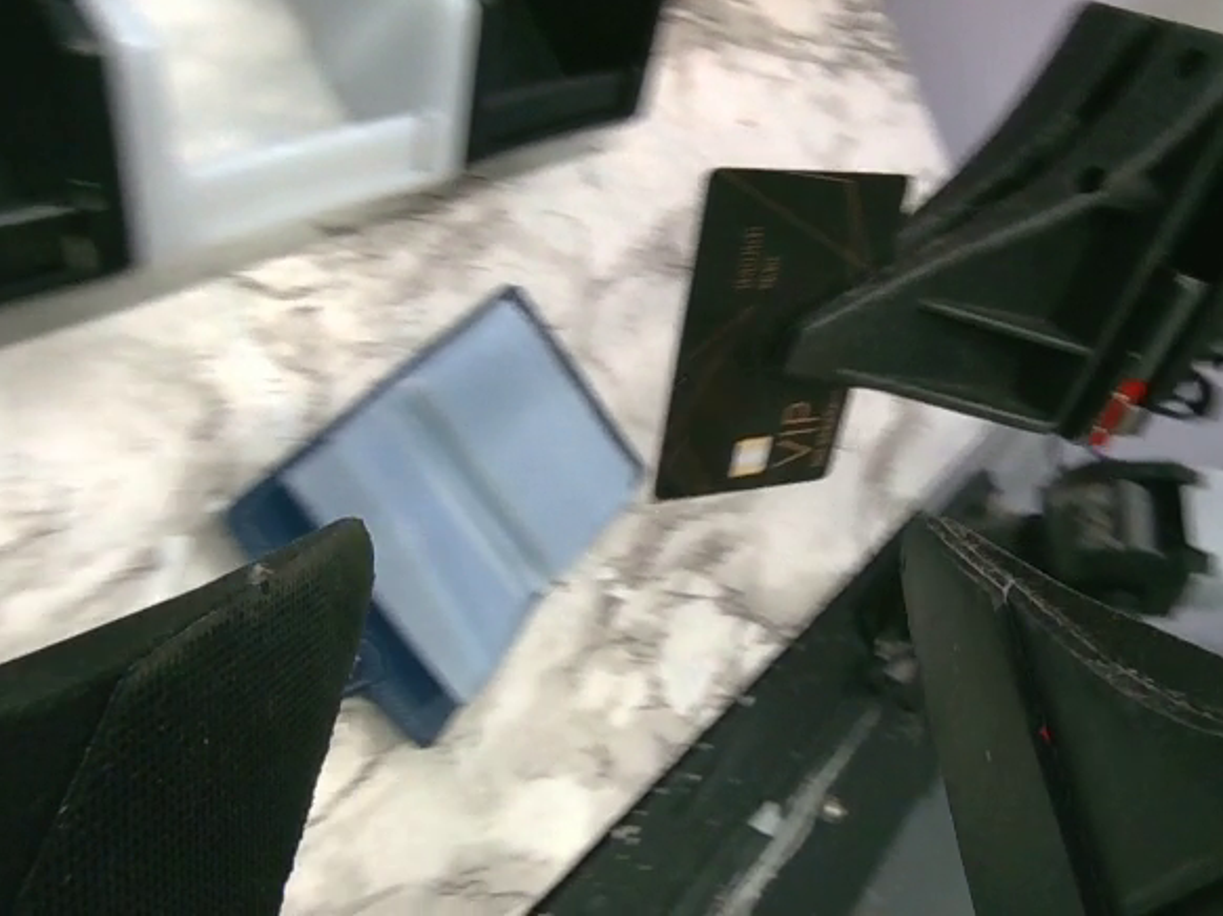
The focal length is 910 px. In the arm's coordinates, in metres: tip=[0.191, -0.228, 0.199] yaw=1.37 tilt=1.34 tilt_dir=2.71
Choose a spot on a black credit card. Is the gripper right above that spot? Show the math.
Black credit card: at (770, 339)
Where the gripper would land: (227, 648)
Offset right in the image: about 0.054 m
Offset up in the image: about 0.060 m
Image right, in the arm's axes = (cos(yaw), sin(yaw)) = (cos(1.37), sin(1.37)) = (0.199, 0.980)
Image up, in the arm's axes = (-sin(yaw), cos(yaw)) = (-0.980, 0.199)
Move = offset right * image right + offset up * image up = 0.054 * (0.199, 0.980) + 0.060 * (-0.980, 0.199) = (-0.048, 0.065) m
New position = tip + move = (0.191, -0.228) + (-0.048, 0.065) = (0.143, -0.163) m
Distance to move = sqrt((-0.048)^2 + 0.065^2) = 0.081 m
Lined up (within 0.02 m)? 0.081 >= 0.02, so no
